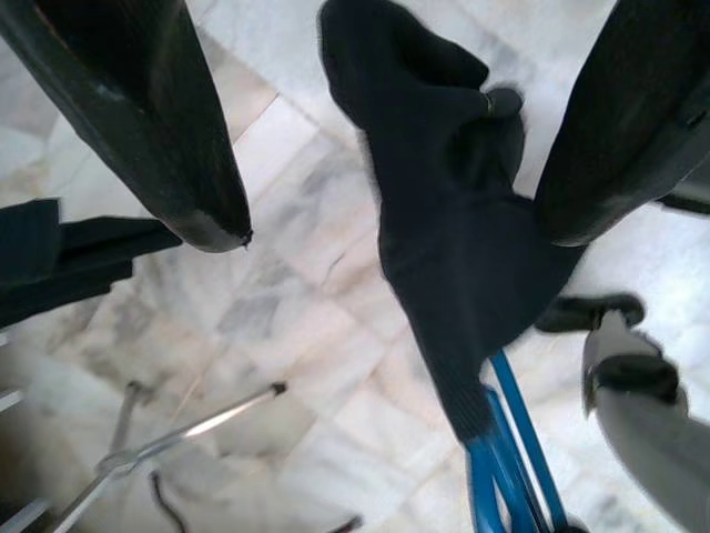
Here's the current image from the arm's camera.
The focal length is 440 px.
- measured depth of point column 361, row 338: 0.955 m
- point column 305, row 117 distance from viewpoint: 0.879 m
- estimated 3D distance, point column 305, row 117 to point column 417, row 430: 0.707 m
- point column 200, row 351 observed depth: 1.073 m
- point column 200, row 351 distance from point column 639, row 91: 1.111 m
- farther one between point column 639, row 91 and point column 270, row 194: Point column 270, row 194
